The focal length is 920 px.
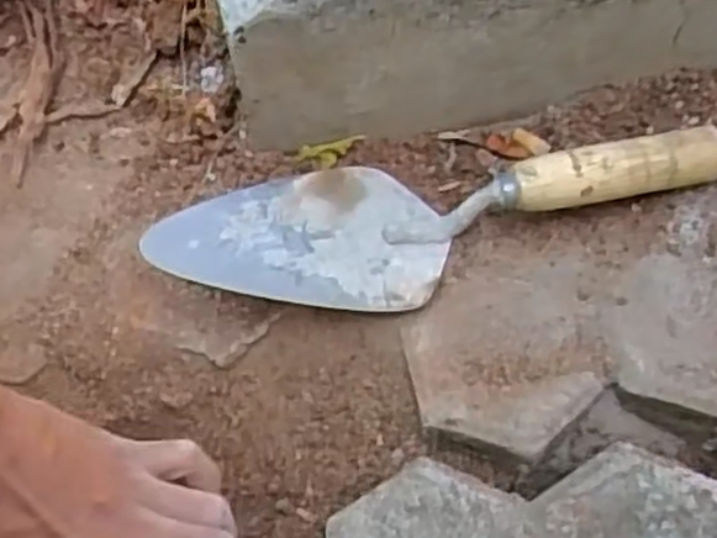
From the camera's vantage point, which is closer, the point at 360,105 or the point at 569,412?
the point at 569,412

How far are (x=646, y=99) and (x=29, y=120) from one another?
1.234ft

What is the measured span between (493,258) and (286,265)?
0.119m

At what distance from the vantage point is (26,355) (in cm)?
50.0

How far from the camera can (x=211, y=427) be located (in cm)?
50.2

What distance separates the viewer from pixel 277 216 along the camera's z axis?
493mm

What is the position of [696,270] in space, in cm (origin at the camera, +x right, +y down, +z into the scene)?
(18.4, 0.1, 50.3)

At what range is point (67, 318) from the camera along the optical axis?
50.8 cm

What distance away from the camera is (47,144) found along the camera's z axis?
0.571 meters

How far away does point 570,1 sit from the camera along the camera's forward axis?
0.486m

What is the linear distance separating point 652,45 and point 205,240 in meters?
0.279

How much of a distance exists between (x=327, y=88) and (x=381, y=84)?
3.0cm

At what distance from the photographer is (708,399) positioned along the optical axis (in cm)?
47.1

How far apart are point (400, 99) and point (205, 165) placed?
0.403 ft

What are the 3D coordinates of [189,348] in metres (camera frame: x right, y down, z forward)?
(-0.091, 0.043, 0.497)

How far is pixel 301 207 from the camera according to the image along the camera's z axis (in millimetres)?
501

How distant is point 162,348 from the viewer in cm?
49.8

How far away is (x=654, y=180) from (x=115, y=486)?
32.0 cm

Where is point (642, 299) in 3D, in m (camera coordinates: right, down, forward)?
(0.153, 0.016, 0.497)
